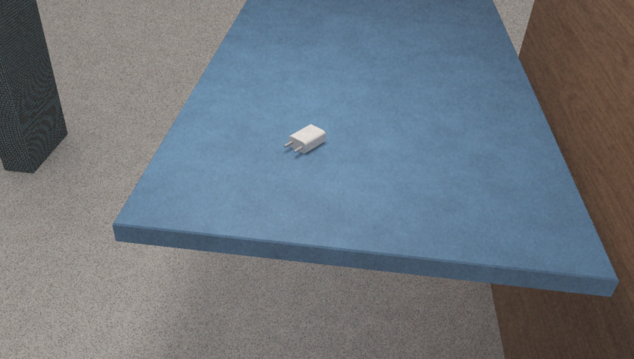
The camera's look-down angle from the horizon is 36 degrees.
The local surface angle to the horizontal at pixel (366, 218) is 0 degrees.
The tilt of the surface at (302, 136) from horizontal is 1 degree.
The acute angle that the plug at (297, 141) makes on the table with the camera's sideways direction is 50 degrees.
